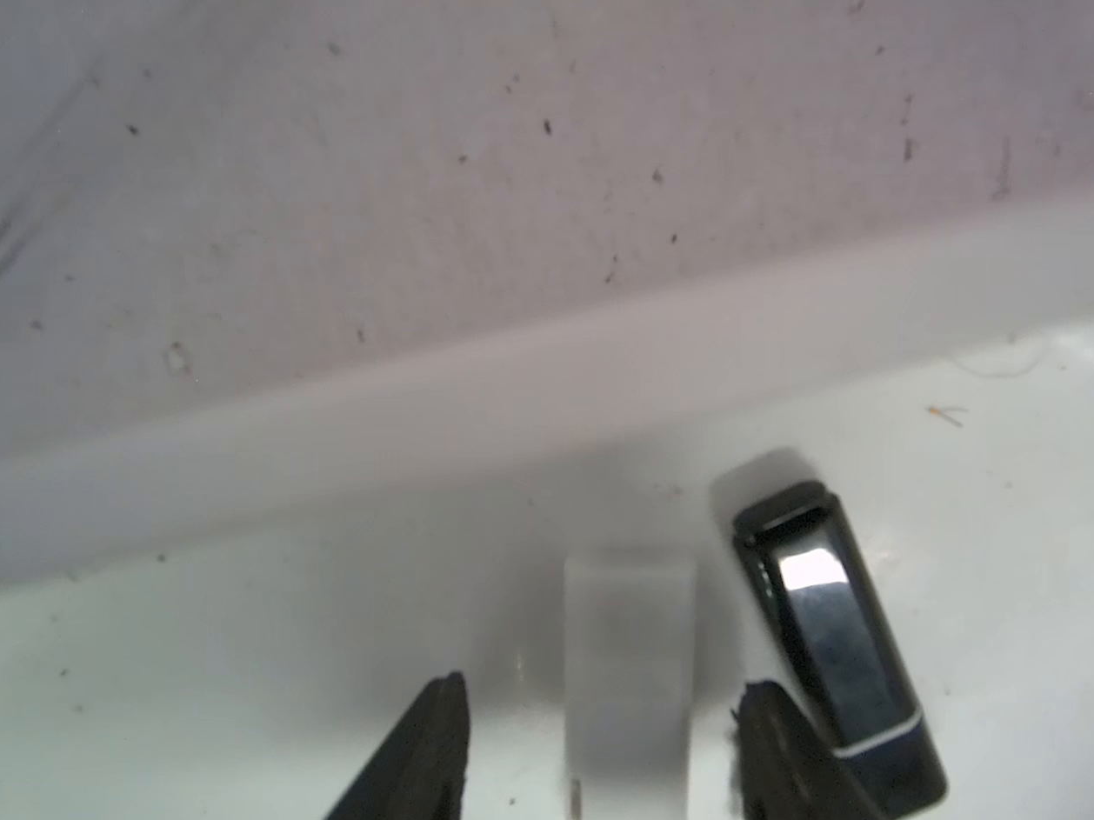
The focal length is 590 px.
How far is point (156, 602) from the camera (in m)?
0.098
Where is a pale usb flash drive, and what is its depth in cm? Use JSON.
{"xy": [629, 673], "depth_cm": 9.6}
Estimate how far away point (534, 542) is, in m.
0.097
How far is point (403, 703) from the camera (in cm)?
10.2
